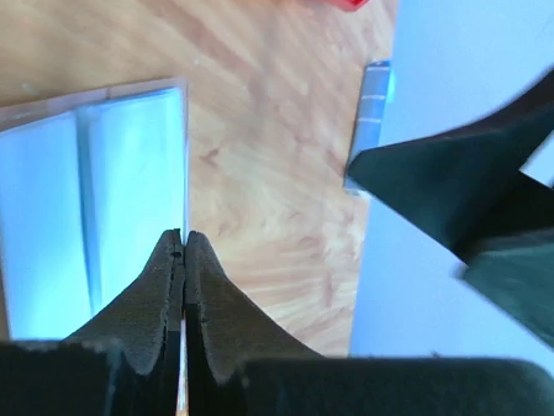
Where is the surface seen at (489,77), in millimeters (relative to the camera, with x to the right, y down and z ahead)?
(301, -190, 817)

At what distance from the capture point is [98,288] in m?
0.227

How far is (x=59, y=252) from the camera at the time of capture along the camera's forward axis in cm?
20.2

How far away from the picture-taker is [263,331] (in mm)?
84

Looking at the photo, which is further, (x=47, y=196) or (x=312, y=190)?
(x=312, y=190)

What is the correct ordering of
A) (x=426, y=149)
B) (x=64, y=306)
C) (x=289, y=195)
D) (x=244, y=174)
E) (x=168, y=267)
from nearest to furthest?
(x=168, y=267) → (x=64, y=306) → (x=426, y=149) → (x=244, y=174) → (x=289, y=195)

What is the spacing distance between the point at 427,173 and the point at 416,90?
63.8 centimetres

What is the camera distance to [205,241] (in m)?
0.133

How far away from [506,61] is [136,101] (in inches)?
28.22

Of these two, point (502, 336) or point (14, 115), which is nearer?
point (14, 115)

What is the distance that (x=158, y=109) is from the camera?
24.9 cm

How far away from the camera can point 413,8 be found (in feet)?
2.841

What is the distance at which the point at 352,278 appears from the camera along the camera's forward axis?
76.1 cm

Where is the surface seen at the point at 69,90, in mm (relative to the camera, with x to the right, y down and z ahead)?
(-84, -48, 205)

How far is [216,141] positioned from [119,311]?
252 millimetres

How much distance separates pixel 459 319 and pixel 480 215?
1.865 ft

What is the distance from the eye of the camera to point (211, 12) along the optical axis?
30.5 cm

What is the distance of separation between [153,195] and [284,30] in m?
0.217

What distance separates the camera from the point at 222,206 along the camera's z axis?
0.352m

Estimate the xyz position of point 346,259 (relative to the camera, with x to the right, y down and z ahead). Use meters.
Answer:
(0.084, 0.065, 0.704)

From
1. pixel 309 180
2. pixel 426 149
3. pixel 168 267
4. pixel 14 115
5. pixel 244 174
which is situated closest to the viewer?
pixel 168 267

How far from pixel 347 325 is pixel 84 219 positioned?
594 mm

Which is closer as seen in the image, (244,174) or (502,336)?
(244,174)
